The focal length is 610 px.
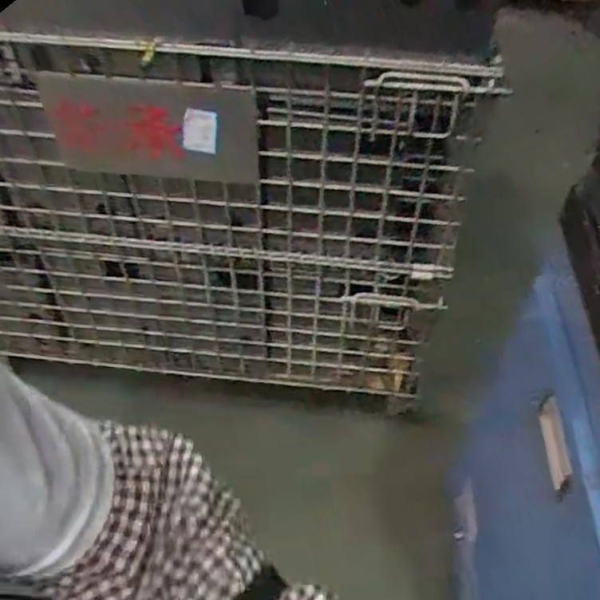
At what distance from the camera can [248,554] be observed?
0.376 m

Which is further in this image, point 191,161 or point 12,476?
point 191,161

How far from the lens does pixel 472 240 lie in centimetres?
94.3

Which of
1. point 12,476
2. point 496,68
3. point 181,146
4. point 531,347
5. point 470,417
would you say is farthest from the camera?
point 470,417

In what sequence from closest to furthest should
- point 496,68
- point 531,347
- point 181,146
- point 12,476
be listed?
1. point 12,476
2. point 496,68
3. point 181,146
4. point 531,347

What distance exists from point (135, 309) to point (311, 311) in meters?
0.332

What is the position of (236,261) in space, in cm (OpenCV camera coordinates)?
(-10.5, -6.4, 101.1)

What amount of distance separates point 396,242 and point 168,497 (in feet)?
2.188

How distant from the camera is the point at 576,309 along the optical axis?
3.228 feet

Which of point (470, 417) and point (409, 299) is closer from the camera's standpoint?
point (409, 299)

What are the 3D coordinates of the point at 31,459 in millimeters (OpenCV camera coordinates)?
(-122, 72, 278)

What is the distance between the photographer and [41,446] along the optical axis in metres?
0.286

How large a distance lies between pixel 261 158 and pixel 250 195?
6.9 cm

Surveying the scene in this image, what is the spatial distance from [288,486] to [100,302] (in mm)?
505

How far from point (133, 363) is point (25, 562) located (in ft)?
3.253

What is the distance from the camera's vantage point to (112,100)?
81.6 centimetres

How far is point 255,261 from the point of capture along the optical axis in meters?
1.006

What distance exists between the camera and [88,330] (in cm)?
119.7

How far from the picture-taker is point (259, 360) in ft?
3.995

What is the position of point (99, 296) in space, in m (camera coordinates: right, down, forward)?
(-0.369, -0.007, 1.126)

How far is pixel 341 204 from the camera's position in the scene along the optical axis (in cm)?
92.2

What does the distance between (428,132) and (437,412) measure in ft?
2.002
